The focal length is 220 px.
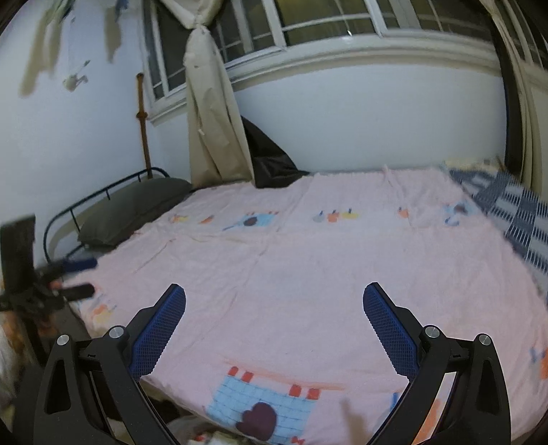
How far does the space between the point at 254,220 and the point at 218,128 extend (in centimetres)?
56.4

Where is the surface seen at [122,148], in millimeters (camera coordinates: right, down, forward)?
(-899, -444, 1045)

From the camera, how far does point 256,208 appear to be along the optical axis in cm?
71.3

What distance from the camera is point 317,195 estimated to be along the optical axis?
2.308ft

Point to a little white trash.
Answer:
(211, 441)

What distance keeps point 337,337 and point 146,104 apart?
1.573 meters

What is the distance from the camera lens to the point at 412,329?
65 millimetres

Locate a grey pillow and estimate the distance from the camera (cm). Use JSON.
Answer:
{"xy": [131, 208], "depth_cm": 77.6}

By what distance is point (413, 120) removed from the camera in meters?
0.722

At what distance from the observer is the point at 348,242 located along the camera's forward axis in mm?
431

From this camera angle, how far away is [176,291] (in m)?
0.095

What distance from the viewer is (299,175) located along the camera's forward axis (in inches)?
37.60

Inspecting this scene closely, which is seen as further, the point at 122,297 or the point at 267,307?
the point at 122,297

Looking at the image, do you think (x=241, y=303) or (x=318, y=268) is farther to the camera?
(x=318, y=268)

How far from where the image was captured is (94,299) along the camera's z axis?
399 millimetres

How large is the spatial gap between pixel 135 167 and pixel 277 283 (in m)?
1.235

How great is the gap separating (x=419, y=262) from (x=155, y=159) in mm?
1474

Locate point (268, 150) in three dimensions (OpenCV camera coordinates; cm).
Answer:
(-2.7, -34.1, 101.3)

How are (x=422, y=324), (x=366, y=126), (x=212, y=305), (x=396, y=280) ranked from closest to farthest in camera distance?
1. (x=422, y=324)
2. (x=396, y=280)
3. (x=212, y=305)
4. (x=366, y=126)
